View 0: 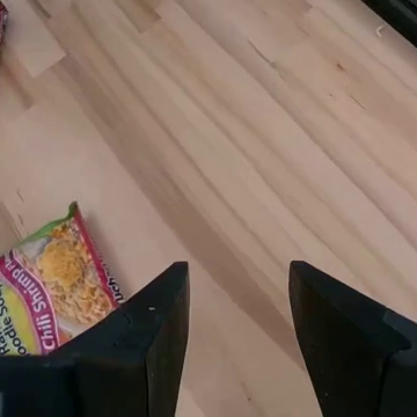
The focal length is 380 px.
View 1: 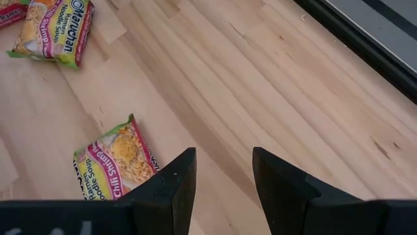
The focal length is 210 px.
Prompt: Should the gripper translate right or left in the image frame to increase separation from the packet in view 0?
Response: Right.

